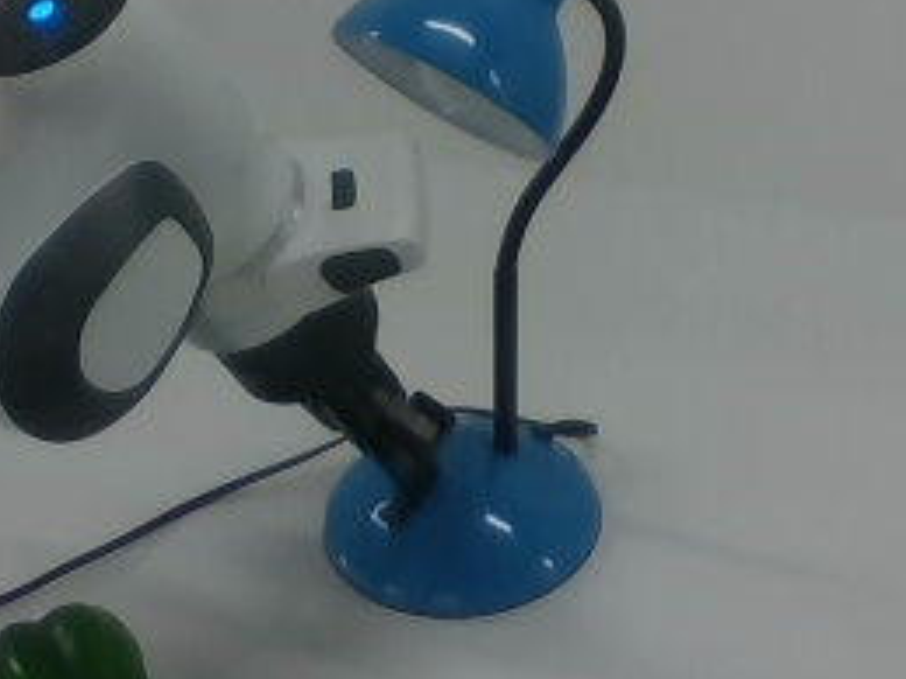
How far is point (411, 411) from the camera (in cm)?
94.9
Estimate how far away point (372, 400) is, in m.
0.943
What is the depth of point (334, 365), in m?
0.924
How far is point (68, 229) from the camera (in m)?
0.779
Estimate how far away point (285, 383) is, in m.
0.925
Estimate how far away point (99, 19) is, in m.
0.785
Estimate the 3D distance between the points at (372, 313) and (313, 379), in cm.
4.1
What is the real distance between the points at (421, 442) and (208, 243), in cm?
17.8
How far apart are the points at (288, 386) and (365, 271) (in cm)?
8.0
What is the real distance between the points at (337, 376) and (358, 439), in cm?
6.3
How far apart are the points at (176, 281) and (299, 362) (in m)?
0.128
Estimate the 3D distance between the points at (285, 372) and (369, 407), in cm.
4.9
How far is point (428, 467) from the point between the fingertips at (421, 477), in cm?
2.4
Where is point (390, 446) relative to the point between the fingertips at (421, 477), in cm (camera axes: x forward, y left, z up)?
-4.5, 1.8, 2.0
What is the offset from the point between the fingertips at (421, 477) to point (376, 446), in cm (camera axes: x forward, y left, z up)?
-5.7, 2.5, 2.1
